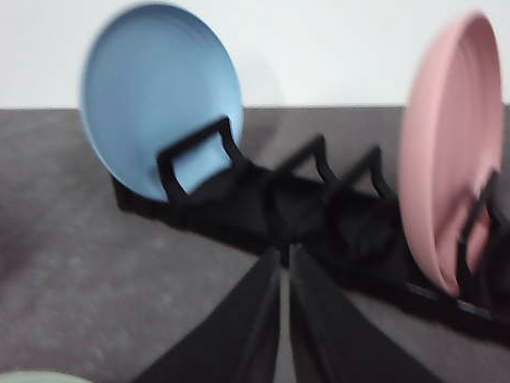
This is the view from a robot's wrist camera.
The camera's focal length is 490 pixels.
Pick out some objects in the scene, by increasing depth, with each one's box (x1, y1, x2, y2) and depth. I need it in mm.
pink plate: [398, 12, 503, 295]; 390 mm
blue plate: [80, 3, 243, 201]; 506 mm

